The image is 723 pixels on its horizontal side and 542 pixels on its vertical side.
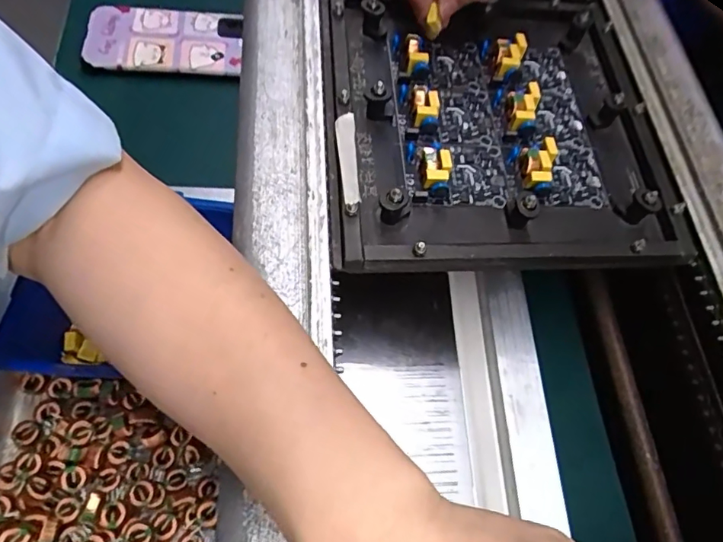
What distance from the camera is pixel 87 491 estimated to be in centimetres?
29.9

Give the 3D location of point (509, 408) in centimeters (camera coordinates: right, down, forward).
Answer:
(9.8, 9.1, 33.2)

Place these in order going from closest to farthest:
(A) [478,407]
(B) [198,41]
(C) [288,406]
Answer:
(C) [288,406]
(A) [478,407]
(B) [198,41]

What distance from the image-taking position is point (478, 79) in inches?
13.98

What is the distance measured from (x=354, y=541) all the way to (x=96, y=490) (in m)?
0.214

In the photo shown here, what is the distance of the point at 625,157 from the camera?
13.06 inches

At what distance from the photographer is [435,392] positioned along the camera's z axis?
0.353m

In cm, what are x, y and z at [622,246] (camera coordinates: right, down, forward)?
(15.1, -1.4, 28.7)

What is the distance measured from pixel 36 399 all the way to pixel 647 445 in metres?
0.386

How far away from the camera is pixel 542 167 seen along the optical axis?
30.8cm

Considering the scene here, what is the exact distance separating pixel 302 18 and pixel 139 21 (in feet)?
0.695

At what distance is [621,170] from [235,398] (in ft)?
0.921

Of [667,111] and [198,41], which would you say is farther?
[198,41]

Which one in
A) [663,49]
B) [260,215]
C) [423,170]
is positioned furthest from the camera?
[663,49]

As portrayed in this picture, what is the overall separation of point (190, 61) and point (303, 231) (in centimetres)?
27.8

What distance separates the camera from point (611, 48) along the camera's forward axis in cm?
37.2

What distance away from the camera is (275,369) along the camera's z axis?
18.6 centimetres

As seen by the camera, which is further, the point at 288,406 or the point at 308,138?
the point at 308,138

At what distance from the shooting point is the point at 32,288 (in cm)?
28.6

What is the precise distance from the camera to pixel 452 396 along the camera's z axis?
1.161ft

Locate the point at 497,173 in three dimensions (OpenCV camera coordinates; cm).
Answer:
(8.5, -6.1, 31.5)

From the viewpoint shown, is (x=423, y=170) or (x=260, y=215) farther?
(x=423, y=170)

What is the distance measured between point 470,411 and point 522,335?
0.224 ft
